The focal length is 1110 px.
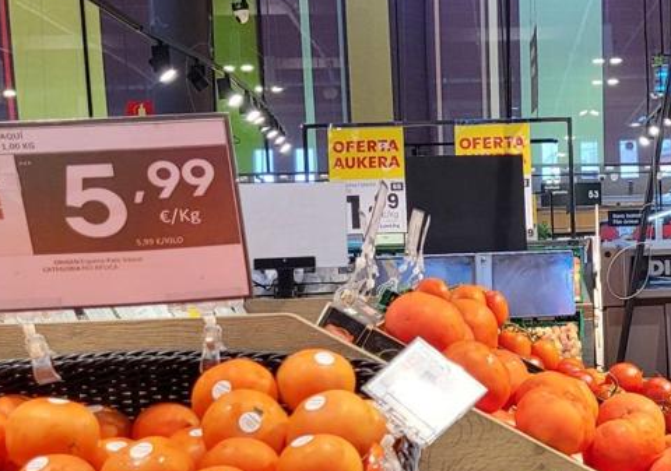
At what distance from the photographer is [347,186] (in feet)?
25.1

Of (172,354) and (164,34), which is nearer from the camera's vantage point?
(172,354)

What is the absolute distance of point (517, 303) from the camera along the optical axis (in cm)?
840

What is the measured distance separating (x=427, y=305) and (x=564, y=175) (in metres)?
16.0

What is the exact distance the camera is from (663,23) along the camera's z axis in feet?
50.5

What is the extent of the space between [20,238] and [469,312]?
3.43ft

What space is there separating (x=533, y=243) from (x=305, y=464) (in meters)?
9.04

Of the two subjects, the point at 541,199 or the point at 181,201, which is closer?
the point at 181,201

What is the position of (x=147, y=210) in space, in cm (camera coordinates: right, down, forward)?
(-31, -4, 195)

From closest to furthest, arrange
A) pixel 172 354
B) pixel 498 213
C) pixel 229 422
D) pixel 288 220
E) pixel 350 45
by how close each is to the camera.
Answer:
pixel 229 422 < pixel 172 354 < pixel 288 220 < pixel 498 213 < pixel 350 45

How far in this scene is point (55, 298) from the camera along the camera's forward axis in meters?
1.98

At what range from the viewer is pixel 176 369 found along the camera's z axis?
6.76ft

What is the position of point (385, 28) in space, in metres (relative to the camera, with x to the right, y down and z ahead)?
(0.71, -2.84, 15.58)

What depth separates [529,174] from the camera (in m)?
11.5

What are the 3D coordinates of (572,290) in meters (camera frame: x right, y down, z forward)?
(1.78, 0.41, 8.18)

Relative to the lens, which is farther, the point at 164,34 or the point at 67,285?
the point at 164,34

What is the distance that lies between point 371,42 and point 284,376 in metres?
14.1

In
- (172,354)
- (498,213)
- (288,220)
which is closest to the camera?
(172,354)

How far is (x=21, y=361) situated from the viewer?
2063 millimetres

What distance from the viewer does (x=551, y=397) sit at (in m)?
2.17

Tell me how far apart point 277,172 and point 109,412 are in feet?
47.2

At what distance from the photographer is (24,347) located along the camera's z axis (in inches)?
85.2

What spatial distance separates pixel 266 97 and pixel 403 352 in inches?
560
